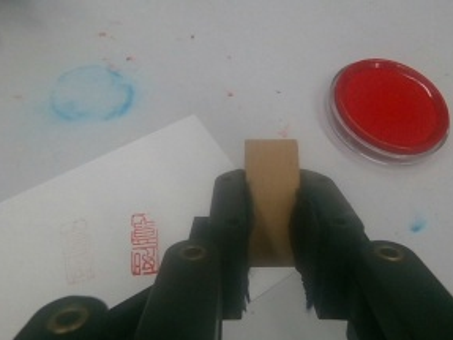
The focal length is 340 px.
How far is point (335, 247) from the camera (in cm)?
7.8
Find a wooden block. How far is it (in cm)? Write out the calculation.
Pixel: (272, 154)
Opposite edges: (272, 139), (272, 266)
Size in the image = 266 - 139 = 127 px
Actual size ≈ 4.0 cm
Depth = focal length * actual size / size in the image = 340 * 4.0 / 127 = 10.7 cm
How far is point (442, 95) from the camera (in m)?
0.25
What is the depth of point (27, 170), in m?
0.18
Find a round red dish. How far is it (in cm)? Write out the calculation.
Pixel: (389, 103)
Opposite edges: (333, 110), (447, 110)
Size in the image = 447 - 333 = 114 px
Actual size ≈ 7.6 cm
Depth = focal length * actual size / size in the image = 340 * 7.6 / 114 = 22.7 cm
